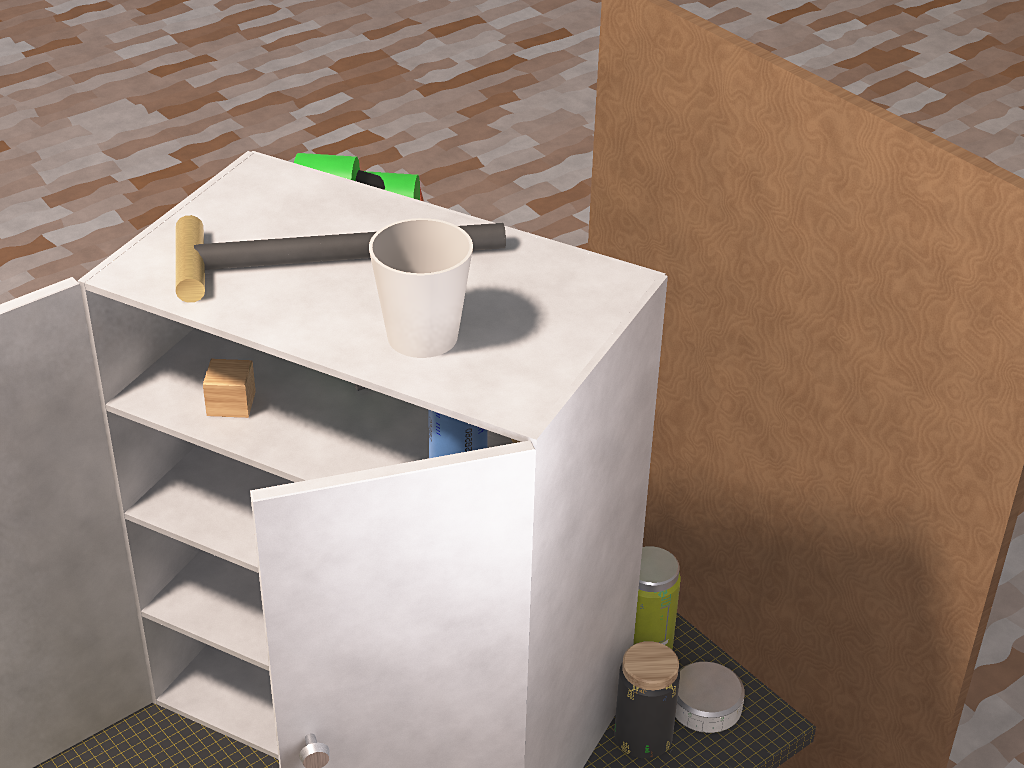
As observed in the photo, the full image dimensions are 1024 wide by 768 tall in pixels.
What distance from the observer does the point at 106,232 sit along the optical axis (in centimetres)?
389.2

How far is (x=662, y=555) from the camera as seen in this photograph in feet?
6.230

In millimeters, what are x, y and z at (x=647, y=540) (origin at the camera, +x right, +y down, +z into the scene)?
(213, 246, 2566)

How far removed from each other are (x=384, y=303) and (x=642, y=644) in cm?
58.5

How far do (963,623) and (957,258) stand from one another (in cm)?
50.2

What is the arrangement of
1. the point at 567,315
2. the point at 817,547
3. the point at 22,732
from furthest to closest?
1. the point at 817,547
2. the point at 22,732
3. the point at 567,315

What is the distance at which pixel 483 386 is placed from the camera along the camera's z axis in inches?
55.99

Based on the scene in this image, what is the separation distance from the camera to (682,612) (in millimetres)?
2567

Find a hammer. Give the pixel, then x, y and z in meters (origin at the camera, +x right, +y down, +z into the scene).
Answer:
(281, 251), at (-0.218, -0.125, 1.547)

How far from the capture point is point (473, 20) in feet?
15.857

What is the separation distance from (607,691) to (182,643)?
50.0 centimetres

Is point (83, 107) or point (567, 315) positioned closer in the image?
point (567, 315)

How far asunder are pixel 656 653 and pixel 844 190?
1.942ft

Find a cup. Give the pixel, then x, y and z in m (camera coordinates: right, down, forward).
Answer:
(421, 297), at (-0.078, -0.074, 1.400)

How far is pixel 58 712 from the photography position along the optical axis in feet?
5.918

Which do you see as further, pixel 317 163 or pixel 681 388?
pixel 681 388

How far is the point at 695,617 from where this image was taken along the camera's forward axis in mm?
2543

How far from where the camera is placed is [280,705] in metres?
1.452

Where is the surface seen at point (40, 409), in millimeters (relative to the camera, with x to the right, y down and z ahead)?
(-456, 25, 1579)
